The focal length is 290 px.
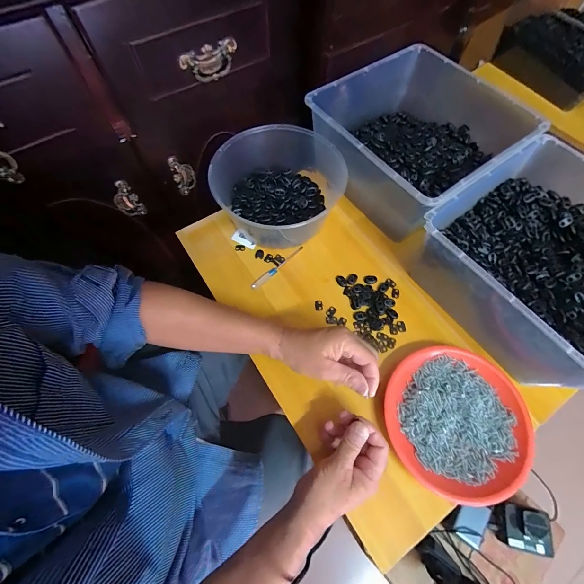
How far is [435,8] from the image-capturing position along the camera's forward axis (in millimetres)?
551

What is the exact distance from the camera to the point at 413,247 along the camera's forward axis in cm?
55.9

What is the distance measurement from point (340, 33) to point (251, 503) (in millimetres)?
785

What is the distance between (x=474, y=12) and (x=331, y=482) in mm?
1783

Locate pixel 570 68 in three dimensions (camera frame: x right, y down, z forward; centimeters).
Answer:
(63.2, -50.8, 66.9)

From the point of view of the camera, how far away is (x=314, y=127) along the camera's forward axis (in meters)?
0.527

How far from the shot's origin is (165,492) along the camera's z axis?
396 mm

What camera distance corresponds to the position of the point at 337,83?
531 mm

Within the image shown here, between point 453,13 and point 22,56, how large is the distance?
0.744 meters

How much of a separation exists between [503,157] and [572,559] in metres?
1.032

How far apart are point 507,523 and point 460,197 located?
0.619m

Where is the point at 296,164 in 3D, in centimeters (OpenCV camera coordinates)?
(1.0, -25.9, 59.9)

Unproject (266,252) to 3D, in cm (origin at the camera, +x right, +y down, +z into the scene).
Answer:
(-4.7, -7.1, 53.8)

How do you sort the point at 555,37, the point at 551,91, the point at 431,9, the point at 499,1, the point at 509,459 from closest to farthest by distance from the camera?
the point at 509,459, the point at 431,9, the point at 555,37, the point at 551,91, the point at 499,1

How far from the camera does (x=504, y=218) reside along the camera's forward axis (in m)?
0.495

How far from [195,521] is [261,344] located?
0.279 meters

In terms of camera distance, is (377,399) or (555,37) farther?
(555,37)

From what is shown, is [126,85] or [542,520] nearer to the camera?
[126,85]

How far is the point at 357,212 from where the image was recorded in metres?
0.553

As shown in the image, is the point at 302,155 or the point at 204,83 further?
the point at 302,155

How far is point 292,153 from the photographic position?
0.577 meters

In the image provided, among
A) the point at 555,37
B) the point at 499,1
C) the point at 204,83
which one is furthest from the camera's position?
the point at 499,1

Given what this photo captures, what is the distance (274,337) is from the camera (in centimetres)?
37.0
